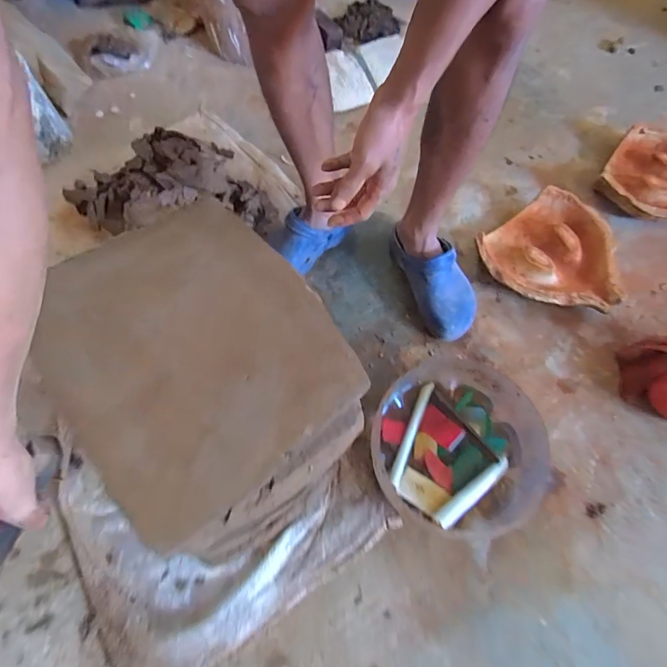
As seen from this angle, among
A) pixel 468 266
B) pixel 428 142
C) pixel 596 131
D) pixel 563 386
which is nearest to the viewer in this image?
pixel 428 142

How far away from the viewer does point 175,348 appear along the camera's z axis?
1.351ft

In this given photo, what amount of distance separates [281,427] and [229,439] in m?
0.048

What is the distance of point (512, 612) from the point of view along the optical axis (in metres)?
0.587

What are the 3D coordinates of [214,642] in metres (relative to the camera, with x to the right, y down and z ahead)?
(-0.157, 0.408, 0.576)

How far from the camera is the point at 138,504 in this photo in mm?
356

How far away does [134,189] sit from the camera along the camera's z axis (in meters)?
0.698

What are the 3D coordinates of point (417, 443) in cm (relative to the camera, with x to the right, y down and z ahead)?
(13.6, 17.3, 66.1)

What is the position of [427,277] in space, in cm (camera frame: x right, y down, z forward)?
(17.4, -10.5, 74.6)

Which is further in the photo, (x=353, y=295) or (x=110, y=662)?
(x=353, y=295)

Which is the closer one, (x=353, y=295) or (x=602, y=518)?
(x=602, y=518)

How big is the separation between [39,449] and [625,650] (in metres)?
0.755

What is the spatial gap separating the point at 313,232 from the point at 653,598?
2.544ft

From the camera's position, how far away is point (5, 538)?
42.0 centimetres

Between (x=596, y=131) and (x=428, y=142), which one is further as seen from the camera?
(x=596, y=131)

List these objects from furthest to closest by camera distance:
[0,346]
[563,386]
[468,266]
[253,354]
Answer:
[468,266] > [563,386] > [253,354] > [0,346]

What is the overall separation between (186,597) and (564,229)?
36.13 inches

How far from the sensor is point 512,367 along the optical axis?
0.746 m

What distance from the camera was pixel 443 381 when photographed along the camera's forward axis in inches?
27.61

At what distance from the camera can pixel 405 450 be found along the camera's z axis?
65.3 cm

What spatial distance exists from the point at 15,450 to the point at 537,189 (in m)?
1.018

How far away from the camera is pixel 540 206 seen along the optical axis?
0.850m

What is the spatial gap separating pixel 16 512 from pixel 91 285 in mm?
216
